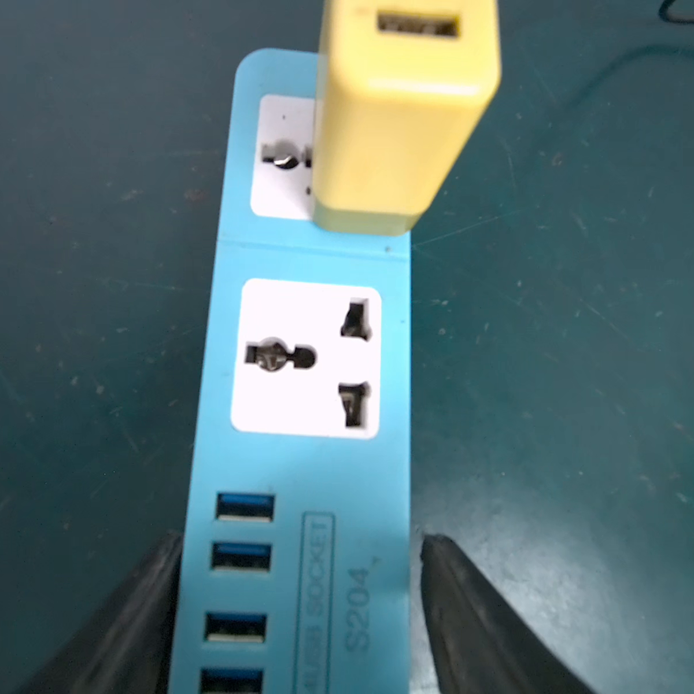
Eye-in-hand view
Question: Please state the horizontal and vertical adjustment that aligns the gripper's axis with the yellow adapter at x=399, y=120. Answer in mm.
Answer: You'd move 15 millimeters to the right and 89 millimeters up.

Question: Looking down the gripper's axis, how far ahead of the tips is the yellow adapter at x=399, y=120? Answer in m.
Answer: I'd say 0.009 meters.

